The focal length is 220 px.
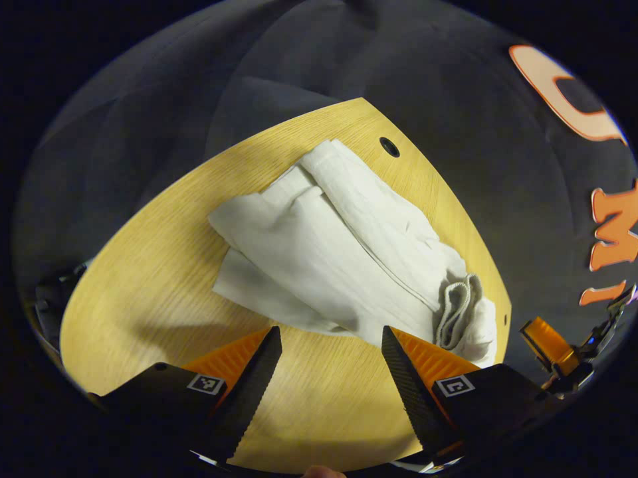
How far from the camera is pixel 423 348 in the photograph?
0.347 ft

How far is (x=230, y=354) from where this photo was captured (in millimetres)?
99

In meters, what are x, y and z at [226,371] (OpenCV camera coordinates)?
(-0.049, 0.076, 0.082)

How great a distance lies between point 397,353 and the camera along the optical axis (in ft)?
0.355

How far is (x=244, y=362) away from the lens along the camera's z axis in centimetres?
9.3

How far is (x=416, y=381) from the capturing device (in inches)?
2.89

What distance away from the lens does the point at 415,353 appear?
0.333 ft

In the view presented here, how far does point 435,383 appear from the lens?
0.065 meters

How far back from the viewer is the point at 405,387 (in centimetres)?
8.1

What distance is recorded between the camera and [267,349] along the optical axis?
4.58 inches
